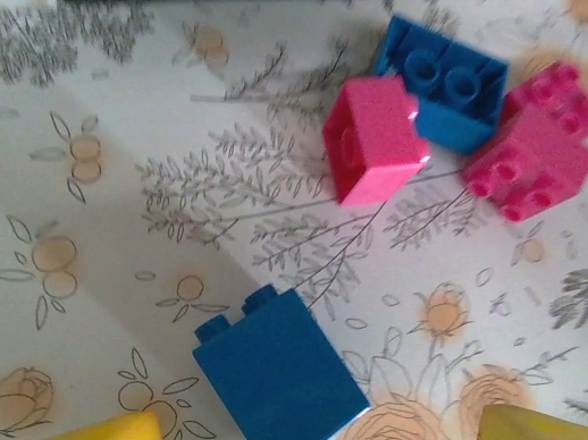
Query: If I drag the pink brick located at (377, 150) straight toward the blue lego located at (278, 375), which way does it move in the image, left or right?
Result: Left
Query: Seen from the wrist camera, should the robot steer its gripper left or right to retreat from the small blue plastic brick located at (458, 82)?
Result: Left
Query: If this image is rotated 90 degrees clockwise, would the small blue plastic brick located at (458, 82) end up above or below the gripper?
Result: Below
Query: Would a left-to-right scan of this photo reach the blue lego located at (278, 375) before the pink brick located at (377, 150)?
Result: Yes
